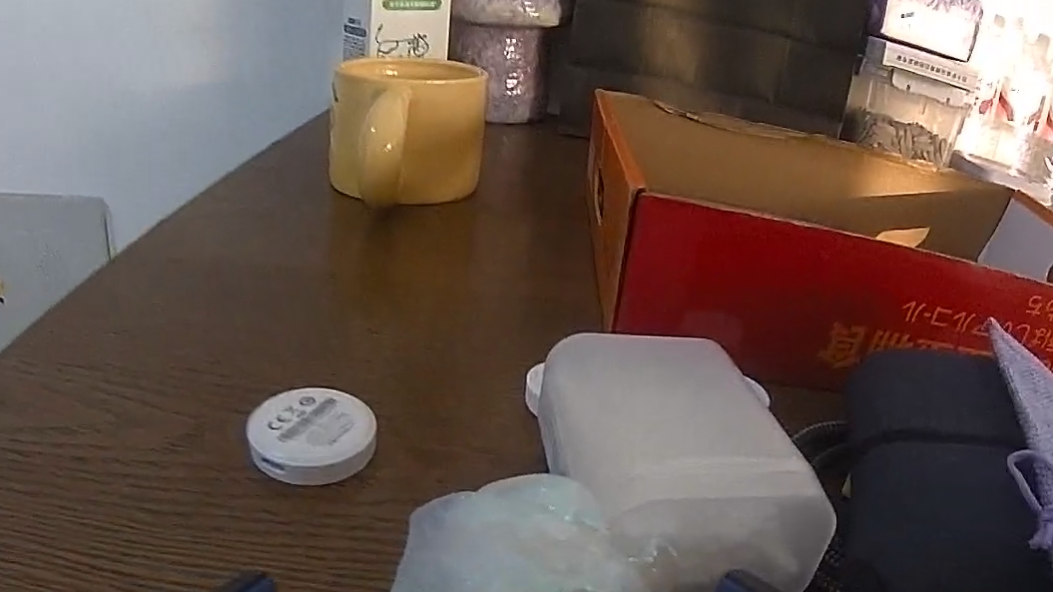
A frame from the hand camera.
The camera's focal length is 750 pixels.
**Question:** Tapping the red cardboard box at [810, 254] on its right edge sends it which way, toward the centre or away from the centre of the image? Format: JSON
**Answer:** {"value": "toward the centre"}

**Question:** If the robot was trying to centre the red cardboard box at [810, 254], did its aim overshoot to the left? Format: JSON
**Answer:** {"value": "yes"}

